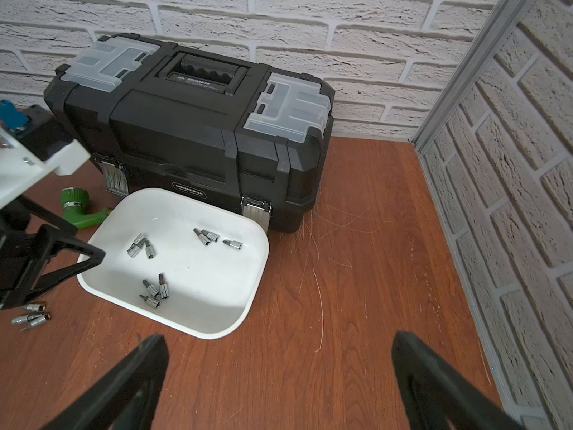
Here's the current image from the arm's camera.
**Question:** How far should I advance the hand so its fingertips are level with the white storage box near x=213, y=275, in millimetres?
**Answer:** 237 millimetres

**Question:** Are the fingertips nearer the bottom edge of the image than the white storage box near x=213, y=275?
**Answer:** Yes

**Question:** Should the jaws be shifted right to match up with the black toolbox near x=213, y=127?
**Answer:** No

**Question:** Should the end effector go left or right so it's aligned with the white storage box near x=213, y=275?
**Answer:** Left

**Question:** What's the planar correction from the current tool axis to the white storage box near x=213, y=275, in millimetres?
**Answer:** 111 millimetres left, then 168 millimetres down

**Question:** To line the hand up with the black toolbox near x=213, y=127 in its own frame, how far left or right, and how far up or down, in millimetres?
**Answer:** 90 millimetres left, then 39 millimetres up

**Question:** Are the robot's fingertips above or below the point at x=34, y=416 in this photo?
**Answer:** Above

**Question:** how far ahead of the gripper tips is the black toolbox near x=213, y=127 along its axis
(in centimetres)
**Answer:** 25.7 centimetres

